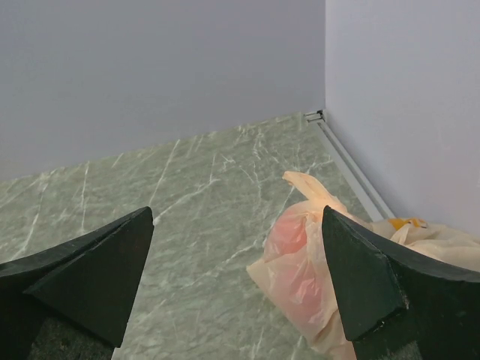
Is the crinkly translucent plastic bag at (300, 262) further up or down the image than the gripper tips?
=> down
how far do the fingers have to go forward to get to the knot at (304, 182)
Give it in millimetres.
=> 179 mm
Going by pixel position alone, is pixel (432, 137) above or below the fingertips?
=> above
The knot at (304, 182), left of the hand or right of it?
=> right
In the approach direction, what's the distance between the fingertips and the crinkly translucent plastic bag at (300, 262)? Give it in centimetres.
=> 6.5 cm
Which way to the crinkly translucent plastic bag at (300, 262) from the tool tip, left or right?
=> right
